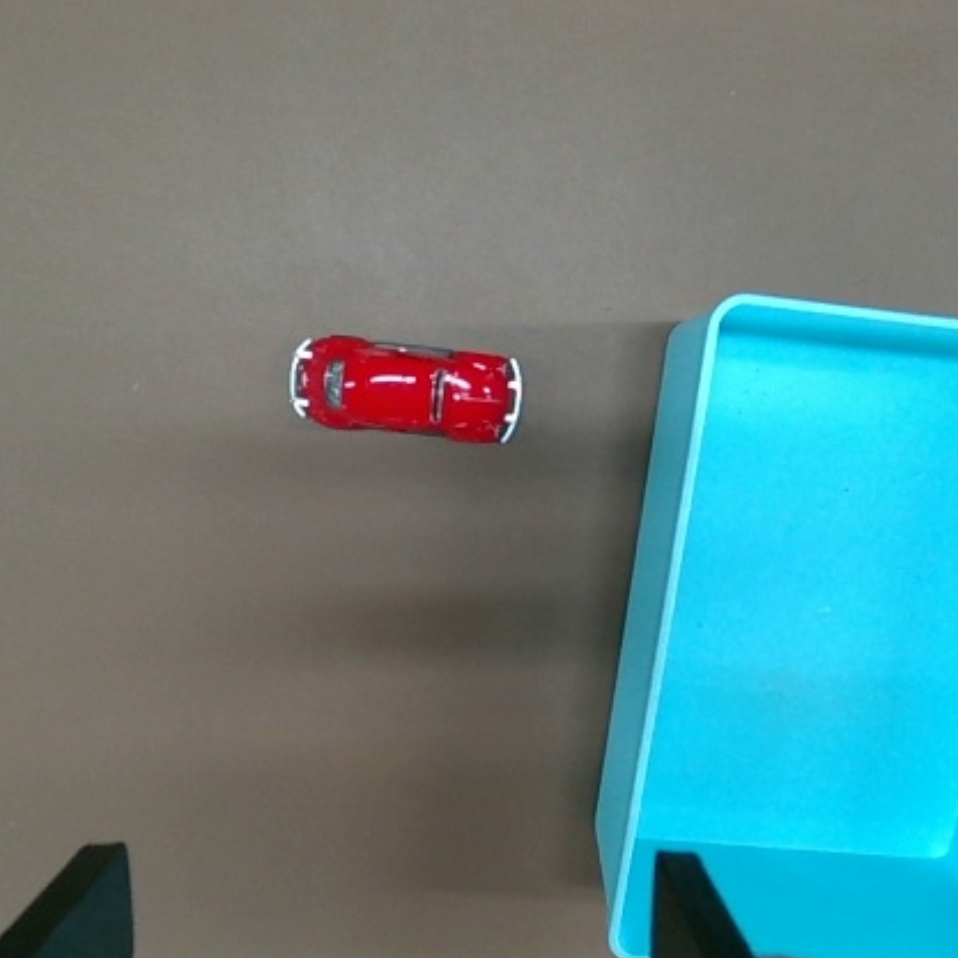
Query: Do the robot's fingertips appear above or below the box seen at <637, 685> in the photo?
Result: In the photo, the robot's fingertips are below the box seen at <637, 685>.
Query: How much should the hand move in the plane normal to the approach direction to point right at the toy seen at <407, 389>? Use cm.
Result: To center the toy seen at <407, 389> on the tool axis, the gripper moves 1.1 cm left and 10.6 cm up.
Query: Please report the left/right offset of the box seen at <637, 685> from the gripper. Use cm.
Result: 10.1 cm right to line up with the box seen at <637, 685>.
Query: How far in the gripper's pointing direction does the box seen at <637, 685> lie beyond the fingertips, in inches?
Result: Estimated 10.5 in.
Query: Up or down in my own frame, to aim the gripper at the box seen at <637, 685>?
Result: In the gripper frame, the vertical direction toward the box seen at <637, 685> is down.
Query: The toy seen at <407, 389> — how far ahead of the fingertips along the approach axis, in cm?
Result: 28.5 cm along the approach axis.
